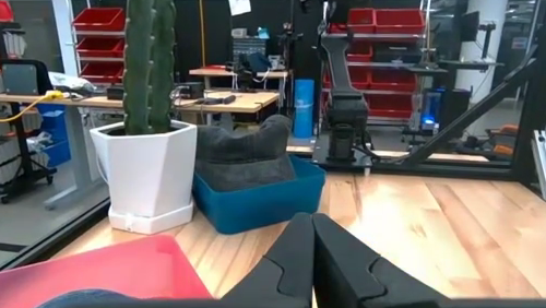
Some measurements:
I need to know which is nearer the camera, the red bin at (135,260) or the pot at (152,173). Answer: The red bin.
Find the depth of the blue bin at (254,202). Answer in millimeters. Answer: 503mm.
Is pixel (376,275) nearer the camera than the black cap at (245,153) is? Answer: Yes.
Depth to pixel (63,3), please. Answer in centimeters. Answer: 535.9cm.
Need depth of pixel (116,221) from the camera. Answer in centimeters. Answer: 51.2cm.
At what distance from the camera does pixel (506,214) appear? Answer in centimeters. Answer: 56.7cm.
